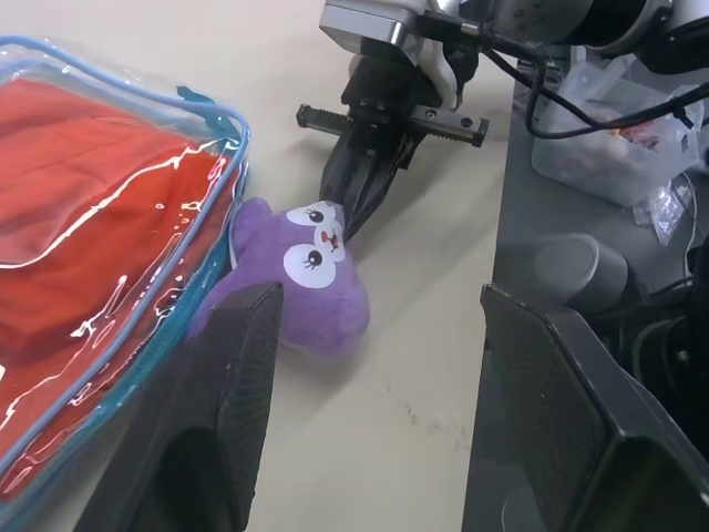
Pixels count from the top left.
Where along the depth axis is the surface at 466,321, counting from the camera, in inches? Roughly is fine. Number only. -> 10
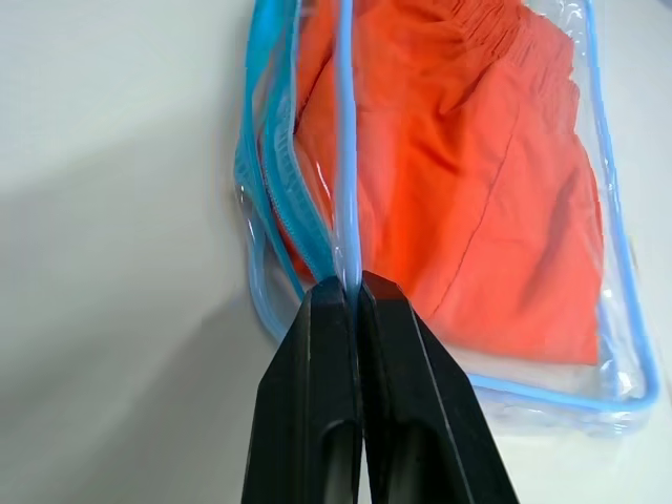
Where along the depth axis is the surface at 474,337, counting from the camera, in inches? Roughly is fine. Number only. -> 5
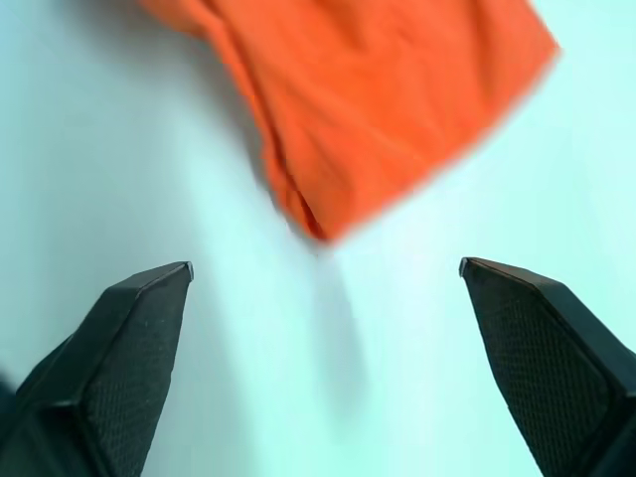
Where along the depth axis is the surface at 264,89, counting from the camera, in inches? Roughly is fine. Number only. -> 6
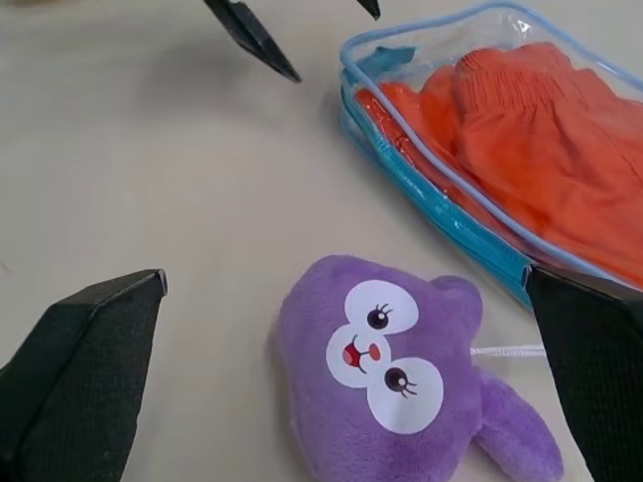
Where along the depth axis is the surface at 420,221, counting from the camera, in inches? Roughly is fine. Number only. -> 11
